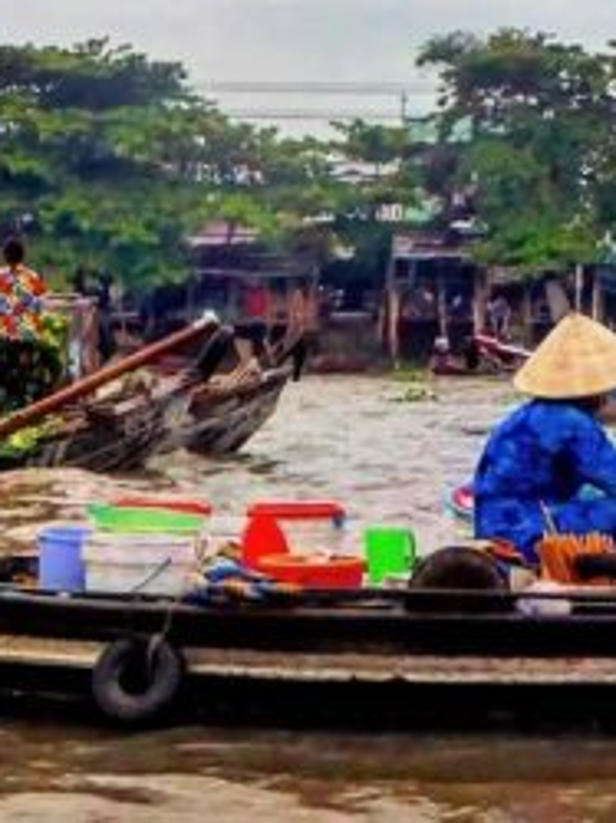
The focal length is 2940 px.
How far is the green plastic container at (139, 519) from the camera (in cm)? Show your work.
Endpoints: (86, 517), (206, 521)
Actual span ≈ 37.1 cm
Apparent span = √((206 − 86)² + (521 − 517)²) = 120 px
Depth = focal length × actual span / apparent span = 2940 × 37.1 / 120 = 909.0 cm
